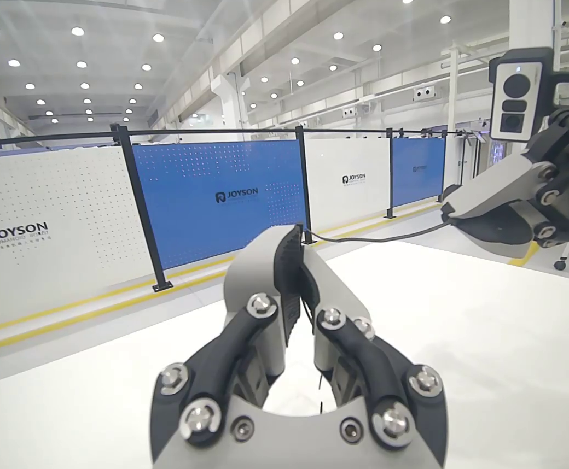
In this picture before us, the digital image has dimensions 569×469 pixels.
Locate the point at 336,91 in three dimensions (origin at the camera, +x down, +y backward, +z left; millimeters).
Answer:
(-3069, -5648, -1119)

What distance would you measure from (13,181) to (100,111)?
20.494ft

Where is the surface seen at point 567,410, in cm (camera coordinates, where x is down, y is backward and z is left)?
(17.1, -20.8, -27.5)

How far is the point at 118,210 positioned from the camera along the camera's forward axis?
1811 mm

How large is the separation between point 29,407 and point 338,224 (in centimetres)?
288.0

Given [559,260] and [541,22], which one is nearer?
[559,260]

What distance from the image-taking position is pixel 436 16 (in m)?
4.440

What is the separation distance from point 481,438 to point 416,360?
10.7 cm

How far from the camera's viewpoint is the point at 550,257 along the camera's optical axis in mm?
1523

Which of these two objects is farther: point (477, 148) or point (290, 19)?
point (290, 19)

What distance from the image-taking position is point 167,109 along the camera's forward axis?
6.286 meters

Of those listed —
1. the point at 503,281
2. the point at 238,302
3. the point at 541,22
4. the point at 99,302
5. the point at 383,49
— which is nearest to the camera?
the point at 238,302

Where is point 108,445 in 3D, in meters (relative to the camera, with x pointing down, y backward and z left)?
(0.206, -0.238, 0.173)

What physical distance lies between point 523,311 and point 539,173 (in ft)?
1.060

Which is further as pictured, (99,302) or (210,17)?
(210,17)

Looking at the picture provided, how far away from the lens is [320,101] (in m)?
5.708

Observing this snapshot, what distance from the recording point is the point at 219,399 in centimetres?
6.4

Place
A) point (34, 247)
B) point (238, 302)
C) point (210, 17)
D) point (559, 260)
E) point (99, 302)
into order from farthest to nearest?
point (210, 17)
point (99, 302)
point (34, 247)
point (559, 260)
point (238, 302)

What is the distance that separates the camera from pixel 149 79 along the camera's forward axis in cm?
572.4

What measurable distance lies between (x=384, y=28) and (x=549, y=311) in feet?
19.228

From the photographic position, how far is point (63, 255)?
1.713 meters

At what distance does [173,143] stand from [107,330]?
1338 millimetres

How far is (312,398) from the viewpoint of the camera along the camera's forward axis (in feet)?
0.895
